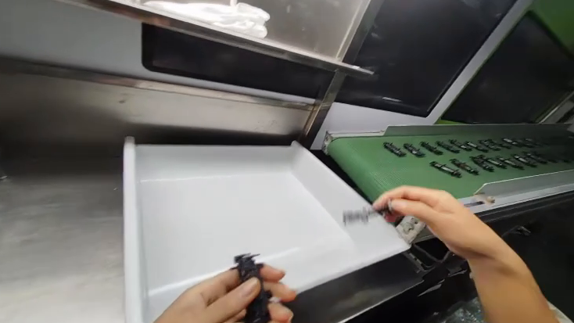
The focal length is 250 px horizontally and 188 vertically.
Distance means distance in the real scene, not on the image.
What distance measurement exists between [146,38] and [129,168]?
33.2 cm

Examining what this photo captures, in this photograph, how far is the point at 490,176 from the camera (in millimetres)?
515

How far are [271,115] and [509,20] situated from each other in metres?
0.95

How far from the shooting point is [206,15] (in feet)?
1.36

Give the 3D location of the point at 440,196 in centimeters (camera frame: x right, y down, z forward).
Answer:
(16.8, 5.1, 25.0)

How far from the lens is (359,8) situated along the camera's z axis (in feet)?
1.78

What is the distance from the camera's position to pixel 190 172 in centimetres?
58.7

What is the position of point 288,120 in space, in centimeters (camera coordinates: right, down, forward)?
(0.9, -16.5, 73.9)

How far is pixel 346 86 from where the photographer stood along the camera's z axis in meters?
1.14

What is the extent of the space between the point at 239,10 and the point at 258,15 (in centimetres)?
3.3

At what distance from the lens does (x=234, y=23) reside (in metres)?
0.45

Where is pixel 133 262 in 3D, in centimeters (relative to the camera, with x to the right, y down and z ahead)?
(-16.4, 14.5, 30.4)

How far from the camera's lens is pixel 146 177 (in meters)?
0.55

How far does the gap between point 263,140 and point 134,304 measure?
1.830ft

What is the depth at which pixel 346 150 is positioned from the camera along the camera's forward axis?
1.920 feet

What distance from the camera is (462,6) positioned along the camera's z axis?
2.698 feet
